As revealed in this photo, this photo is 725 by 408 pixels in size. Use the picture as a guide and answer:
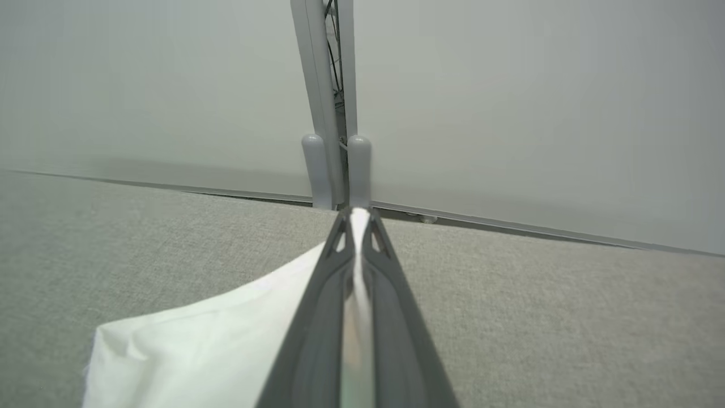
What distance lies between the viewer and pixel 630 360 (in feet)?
0.478

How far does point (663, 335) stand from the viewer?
0.511 feet

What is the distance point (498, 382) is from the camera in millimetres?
139

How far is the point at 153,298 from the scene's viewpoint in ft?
0.553

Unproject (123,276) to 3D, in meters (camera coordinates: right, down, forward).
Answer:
(-0.159, 0.050, 0.180)

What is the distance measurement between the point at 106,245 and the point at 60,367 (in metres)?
0.088

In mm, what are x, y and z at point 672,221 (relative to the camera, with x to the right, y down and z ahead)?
(500, 34, 422)

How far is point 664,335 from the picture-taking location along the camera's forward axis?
156mm

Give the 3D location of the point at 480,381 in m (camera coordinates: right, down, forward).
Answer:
(0.061, 0.092, 0.139)

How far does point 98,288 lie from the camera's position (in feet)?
0.565

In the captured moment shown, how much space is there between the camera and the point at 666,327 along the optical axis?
160 millimetres

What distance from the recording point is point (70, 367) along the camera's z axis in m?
0.139

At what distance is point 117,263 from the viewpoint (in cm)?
18.8

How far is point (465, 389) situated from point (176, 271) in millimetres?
190
